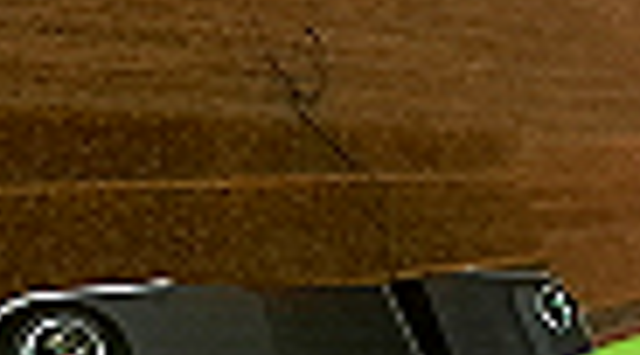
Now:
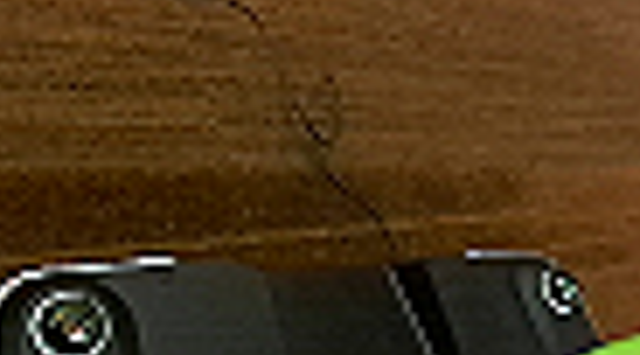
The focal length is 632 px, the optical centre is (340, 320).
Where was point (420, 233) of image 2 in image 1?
[402, 185]
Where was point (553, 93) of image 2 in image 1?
[538, 61]
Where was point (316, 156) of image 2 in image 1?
[301, 108]
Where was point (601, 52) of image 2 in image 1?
[588, 24]
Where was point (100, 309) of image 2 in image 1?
moved
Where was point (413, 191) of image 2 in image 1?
[397, 145]
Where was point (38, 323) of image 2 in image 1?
moved
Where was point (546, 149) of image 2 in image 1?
[531, 113]
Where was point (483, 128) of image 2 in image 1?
[468, 90]
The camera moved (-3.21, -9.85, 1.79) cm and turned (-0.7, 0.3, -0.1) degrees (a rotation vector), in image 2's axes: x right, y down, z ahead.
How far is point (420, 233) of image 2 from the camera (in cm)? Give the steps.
Same point in image 1: (402, 185)
Lens distortion: small
Corrected for the turn = (402, 185) rotated by (0.7, -0.3, 0.1) degrees = (399, 177)
Shift in y = 177 - 233 = -56 px
Pixels from centre = 177 - 320 = -143 px
Depth = (focal length * move down - pixels from centre * move ahead) / shift = (632 * (-9.85) - (-143) * 1.79) / (-56) = (-6225.2 - (-255.97)) / (-56) = -5969.23 / (-56) = 106.6 cm
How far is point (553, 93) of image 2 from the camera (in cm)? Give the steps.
Same point in image 1: (538, 61)
Lens distortion: small
Corrected for the turn = (538, 61) rotated by (0.7, -0.3, 0.1) degrees = (536, 53)
Shift in y = 53 - 93 = -40 px
Pixels from centre = 53 - 320 = -267 px
Depth = (focal length * move down - pixels from centre * move ahead) / shift = (632 * (-9.85) - (-267) * 1.79) / (-40) = (-6225.2 - (-477.93)) / (-40) = -5747.27 / (-40) = 143.7 cm
